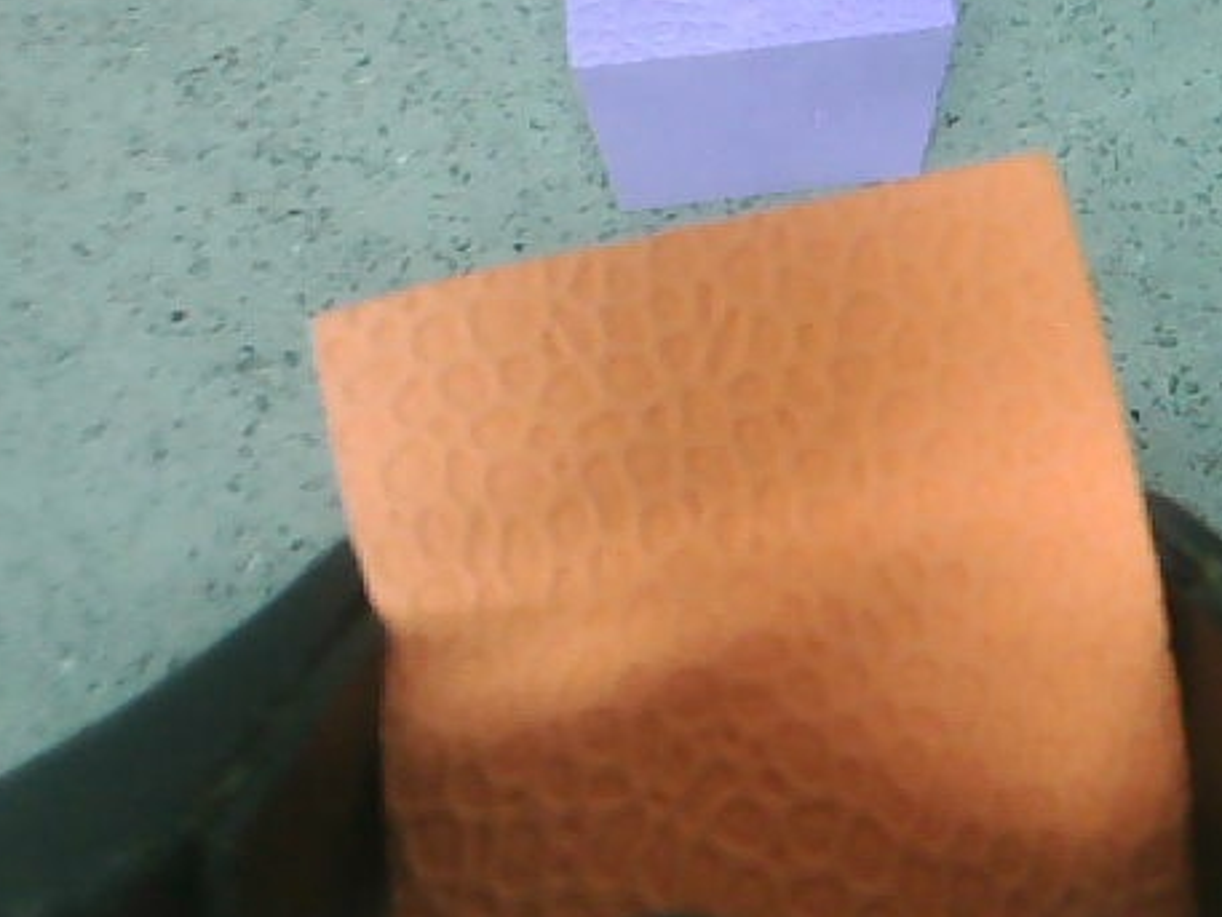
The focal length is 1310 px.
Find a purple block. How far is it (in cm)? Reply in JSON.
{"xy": [760, 6], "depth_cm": 20.6}
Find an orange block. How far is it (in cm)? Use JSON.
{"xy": [750, 517], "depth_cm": 9.4}
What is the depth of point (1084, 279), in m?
0.100
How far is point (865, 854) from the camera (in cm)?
9.0
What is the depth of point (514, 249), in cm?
25.8
